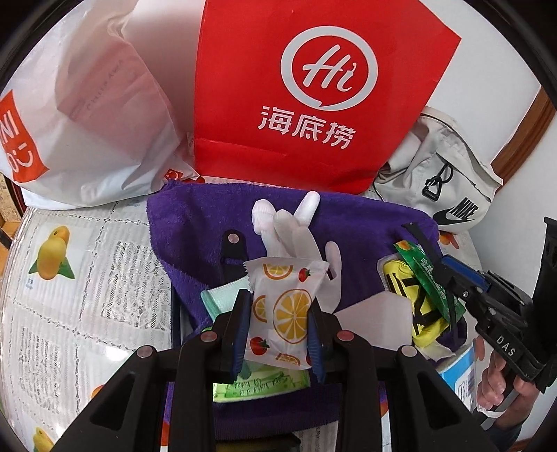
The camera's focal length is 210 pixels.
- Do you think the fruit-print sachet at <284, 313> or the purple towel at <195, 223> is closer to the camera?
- The closer one is the fruit-print sachet.
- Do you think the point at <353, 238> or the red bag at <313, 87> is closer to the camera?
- The closer one is the red bag at <313, 87>.
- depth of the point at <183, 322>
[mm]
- Somewhere near 137 mm.
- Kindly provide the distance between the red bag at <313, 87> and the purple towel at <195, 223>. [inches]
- I'd say 6.3 in.
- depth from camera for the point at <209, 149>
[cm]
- About 21.0 cm from the camera.
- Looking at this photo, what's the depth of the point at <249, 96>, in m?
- 0.158 m or so.
